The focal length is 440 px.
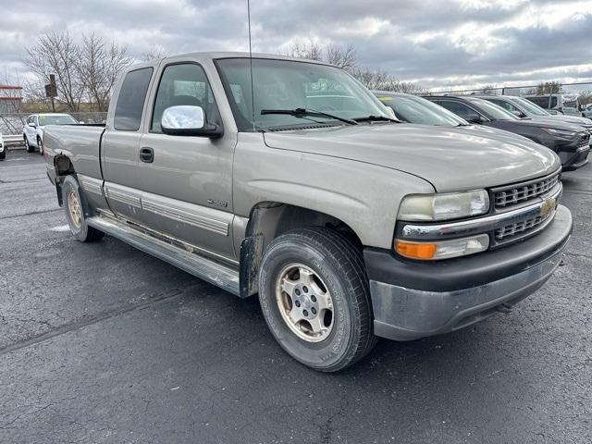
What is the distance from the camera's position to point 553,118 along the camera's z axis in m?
9.70

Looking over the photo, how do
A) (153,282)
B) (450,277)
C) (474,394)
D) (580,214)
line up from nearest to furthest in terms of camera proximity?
(450,277), (474,394), (153,282), (580,214)

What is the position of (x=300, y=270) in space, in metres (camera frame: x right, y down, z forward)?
(0.03, 0.30, 2.67)

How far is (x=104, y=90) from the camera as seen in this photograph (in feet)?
99.5

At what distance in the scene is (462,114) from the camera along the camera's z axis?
9414 mm

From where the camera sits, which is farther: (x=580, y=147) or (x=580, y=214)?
(x=580, y=147)

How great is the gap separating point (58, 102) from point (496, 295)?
1330 inches

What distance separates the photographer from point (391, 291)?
2.17 metres

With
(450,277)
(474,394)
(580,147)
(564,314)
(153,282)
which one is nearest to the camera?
(450,277)

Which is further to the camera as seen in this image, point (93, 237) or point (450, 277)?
point (93, 237)

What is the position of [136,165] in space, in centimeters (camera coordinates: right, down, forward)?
(-138, -49, 380)

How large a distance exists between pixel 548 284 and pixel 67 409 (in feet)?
12.5

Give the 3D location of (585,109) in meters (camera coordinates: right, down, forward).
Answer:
(18.35, -7.11, 27.83)

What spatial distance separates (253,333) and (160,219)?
1.29 meters

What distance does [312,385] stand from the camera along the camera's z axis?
2561mm

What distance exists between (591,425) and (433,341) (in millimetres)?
992

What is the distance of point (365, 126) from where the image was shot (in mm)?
3152

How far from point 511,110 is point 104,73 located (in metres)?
27.9

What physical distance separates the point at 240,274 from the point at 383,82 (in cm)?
3680

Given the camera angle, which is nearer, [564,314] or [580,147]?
[564,314]

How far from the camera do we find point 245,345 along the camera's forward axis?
2.99 meters

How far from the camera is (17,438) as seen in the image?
2158 millimetres

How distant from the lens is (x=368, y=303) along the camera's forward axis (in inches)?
93.4
